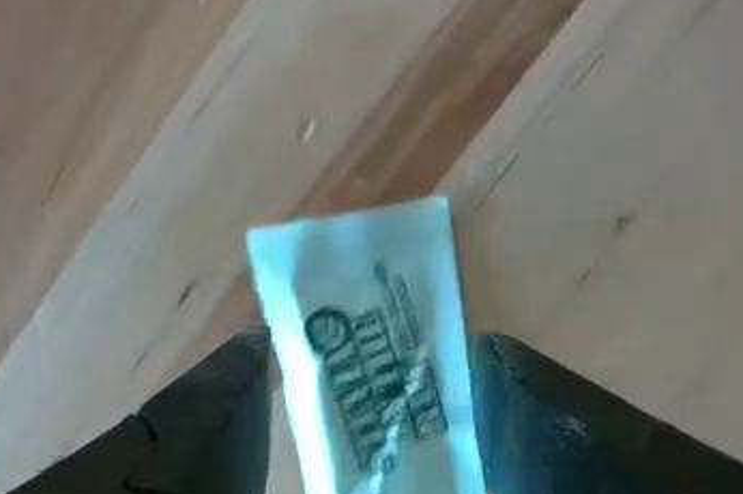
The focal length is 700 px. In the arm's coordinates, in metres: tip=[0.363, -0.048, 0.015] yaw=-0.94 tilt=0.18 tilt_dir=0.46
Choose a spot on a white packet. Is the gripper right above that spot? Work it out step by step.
White packet: pixel (355, 273)
Where the gripper would land: (375, 343)
Offset right in the image ≈ -0.003 m
Offset up in the image ≈ 0.012 m
Image right, in the arm's axes = (cos(yaw), sin(yaw)) = (cos(-0.94), sin(-0.94)) = (0.590, -0.808)
Image up, in the arm's axes = (-sin(yaw), cos(yaw)) = (0.808, 0.590)
Move = offset right × image right + offset up × image up = -0.003 × (0.590, -0.808) + 0.012 × (0.808, 0.590) = (0.008, 0.010) m
Target = tip + move = (0.363, -0.048) + (0.008, 0.010) = (0.371, -0.038) m
Length of the move = √(0.008² + 0.010²) = 0.013 m
Lined up (within 0.02 m)? 0.013 < 0.02, so yes
